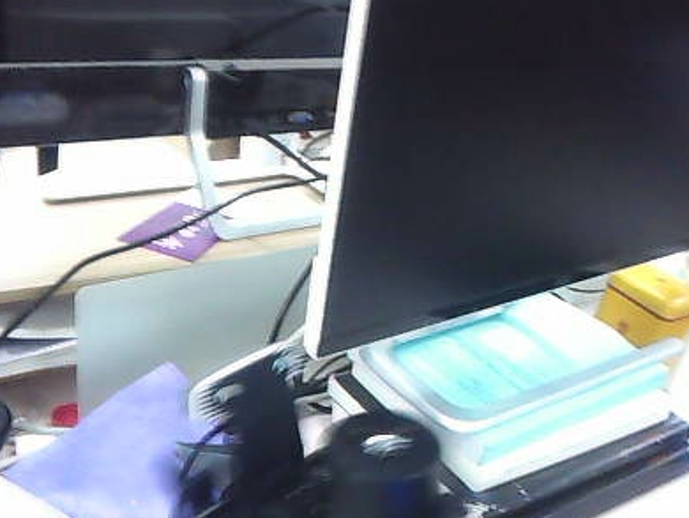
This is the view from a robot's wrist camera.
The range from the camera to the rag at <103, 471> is 24.9 inches.
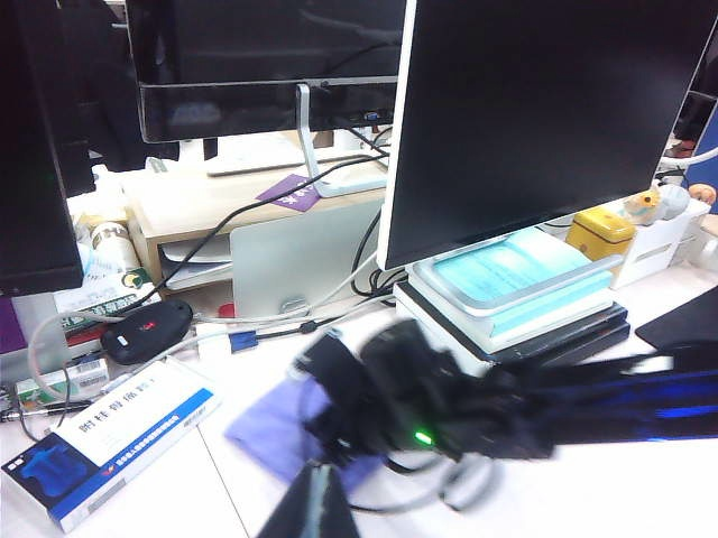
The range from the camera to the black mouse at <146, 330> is 25.4 inches.
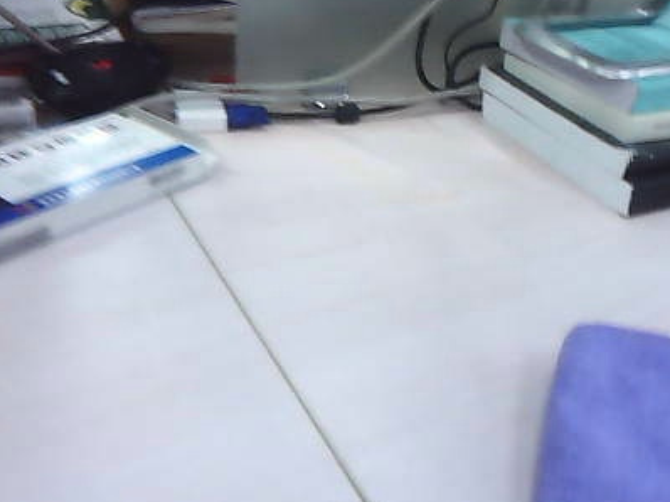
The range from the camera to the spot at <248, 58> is 27.2 inches.
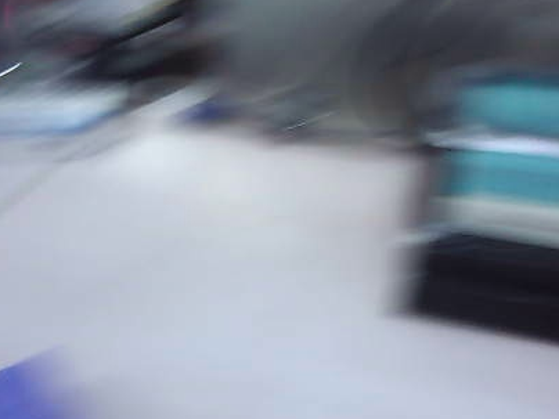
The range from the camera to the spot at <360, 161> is 23.7 inches.
